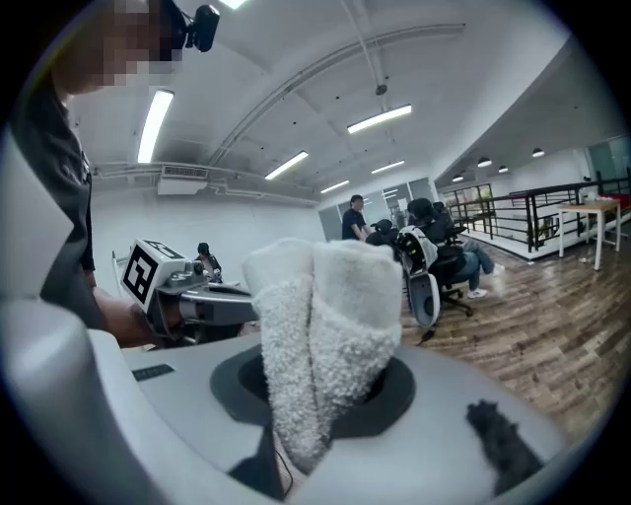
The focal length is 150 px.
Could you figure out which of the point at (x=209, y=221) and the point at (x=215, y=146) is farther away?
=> The point at (x=209, y=221)
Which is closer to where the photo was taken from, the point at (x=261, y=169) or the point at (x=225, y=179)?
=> The point at (x=225, y=179)
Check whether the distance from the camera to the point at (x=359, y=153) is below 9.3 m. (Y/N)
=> Y
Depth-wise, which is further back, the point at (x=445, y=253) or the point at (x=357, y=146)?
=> The point at (x=357, y=146)
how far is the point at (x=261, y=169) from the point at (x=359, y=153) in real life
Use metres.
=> About 3.53 m
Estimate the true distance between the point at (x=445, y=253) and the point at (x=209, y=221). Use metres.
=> About 4.15 m
